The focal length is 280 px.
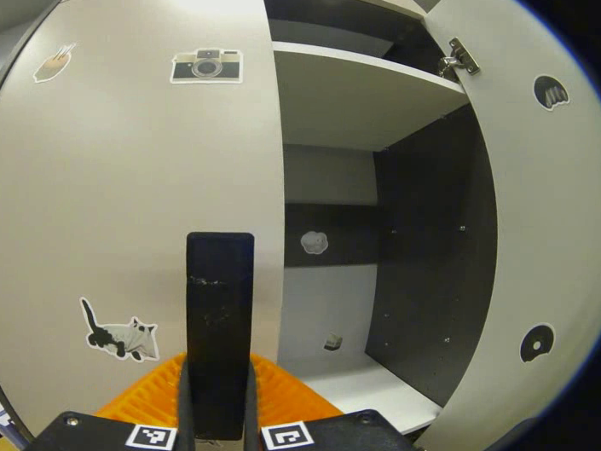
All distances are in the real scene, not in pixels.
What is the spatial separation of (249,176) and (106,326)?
142 millimetres

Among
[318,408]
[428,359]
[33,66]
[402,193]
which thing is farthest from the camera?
[402,193]

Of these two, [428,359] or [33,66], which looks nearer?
[33,66]

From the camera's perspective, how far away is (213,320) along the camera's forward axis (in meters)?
0.103

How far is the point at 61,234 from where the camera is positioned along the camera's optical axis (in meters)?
0.123

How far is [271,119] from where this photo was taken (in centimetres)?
16.4

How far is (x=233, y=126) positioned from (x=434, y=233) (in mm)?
314

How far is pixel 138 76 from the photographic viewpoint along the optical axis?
14.1 centimetres

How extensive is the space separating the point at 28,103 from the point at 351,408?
550 millimetres

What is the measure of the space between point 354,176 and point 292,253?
196 mm

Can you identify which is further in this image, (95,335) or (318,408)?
(95,335)

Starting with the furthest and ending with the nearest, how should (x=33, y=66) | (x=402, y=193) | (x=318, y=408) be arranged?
(x=402, y=193), (x=33, y=66), (x=318, y=408)

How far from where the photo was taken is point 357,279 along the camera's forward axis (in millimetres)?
502

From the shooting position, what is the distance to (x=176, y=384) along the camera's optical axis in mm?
89

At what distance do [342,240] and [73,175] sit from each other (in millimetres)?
431

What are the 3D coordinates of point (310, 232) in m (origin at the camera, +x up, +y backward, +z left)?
(-0.013, -0.476, -0.018)

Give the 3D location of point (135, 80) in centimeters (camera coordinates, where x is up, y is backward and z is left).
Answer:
(12.0, -14.1, 10.7)

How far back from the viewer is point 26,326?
0.108m

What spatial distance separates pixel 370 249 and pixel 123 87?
0.475m

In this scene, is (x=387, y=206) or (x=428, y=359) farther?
(x=387, y=206)

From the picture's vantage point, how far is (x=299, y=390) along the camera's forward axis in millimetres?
93

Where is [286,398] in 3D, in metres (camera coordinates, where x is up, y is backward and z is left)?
(-0.076, -0.087, 0.000)

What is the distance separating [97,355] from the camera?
0.125m
